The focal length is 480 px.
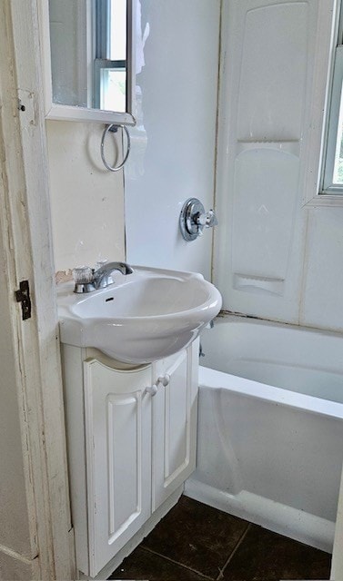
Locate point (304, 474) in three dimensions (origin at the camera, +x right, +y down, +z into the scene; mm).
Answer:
(442, 613, 1613)

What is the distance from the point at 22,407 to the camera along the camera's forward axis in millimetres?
1196

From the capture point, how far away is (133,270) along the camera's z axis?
1524 mm

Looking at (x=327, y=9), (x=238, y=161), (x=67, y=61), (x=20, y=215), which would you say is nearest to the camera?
(x=20, y=215)

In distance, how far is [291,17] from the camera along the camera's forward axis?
2084 mm

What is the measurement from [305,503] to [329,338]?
2.81 ft

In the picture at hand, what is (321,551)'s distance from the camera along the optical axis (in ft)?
5.24

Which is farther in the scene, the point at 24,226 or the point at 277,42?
the point at 277,42

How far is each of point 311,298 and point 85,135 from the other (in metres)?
1.32

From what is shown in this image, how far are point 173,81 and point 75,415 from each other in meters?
1.38

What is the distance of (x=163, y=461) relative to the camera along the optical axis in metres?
1.60

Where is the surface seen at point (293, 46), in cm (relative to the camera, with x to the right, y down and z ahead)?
(53, -106, 210)

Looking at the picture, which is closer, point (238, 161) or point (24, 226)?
point (24, 226)

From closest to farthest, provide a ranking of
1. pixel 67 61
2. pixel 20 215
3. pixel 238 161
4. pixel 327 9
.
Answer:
pixel 20 215, pixel 67 61, pixel 327 9, pixel 238 161

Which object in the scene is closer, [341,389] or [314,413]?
[314,413]

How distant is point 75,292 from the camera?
56.3 inches

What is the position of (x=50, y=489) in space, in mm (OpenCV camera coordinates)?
(-318, 525, 1274)

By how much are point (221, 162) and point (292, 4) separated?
723 mm

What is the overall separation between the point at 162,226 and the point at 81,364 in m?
0.92

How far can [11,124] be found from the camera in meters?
1.04

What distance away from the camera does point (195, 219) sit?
220 centimetres

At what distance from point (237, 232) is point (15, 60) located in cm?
158

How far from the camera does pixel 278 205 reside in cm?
230
